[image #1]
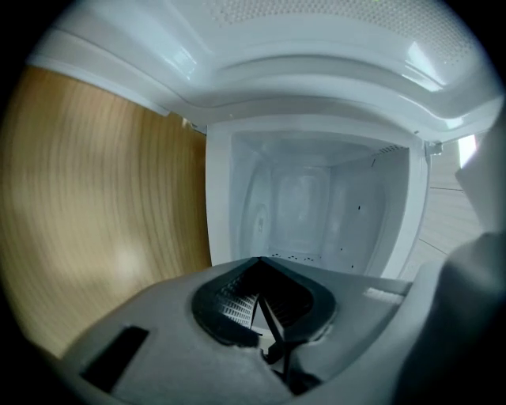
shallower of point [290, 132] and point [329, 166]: Point [290, 132]
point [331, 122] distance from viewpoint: 0.07 metres
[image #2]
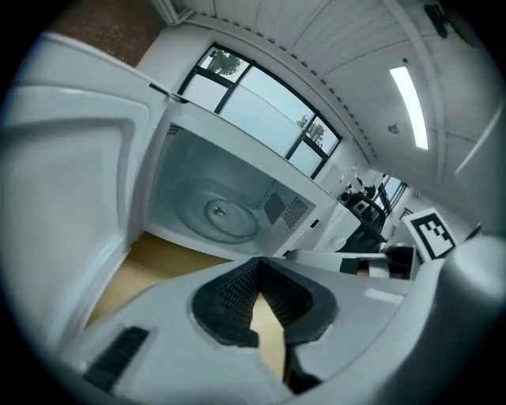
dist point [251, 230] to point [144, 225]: 0.27 metres
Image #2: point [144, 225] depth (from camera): 0.18 metres
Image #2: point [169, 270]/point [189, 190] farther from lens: Point [189, 190]
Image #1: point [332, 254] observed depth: 0.28 metres
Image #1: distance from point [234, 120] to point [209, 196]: 0.08 metres
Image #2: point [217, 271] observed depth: 0.08 metres
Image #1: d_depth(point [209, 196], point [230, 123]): 0.03 metres
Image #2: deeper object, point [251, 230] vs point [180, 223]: Point [251, 230]
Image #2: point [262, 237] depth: 0.35 metres
